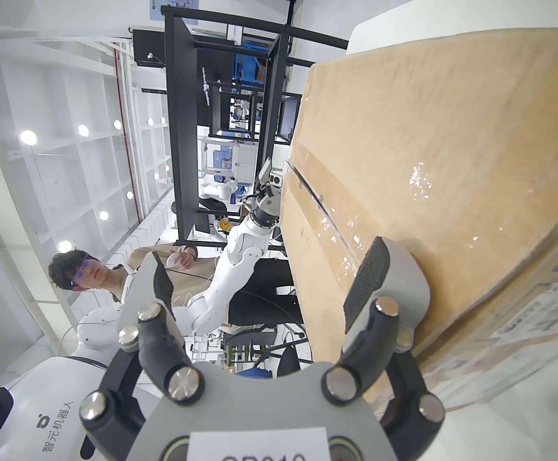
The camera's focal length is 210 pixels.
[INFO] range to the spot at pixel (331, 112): 7.3 in.
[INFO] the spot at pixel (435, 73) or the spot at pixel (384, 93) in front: The spot at pixel (435, 73).
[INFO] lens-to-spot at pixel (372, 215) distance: 4.9 in.
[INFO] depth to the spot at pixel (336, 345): 6.1 in.
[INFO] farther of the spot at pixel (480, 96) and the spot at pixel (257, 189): The spot at pixel (257, 189).
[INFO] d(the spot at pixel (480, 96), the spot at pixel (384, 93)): 2.4 in.
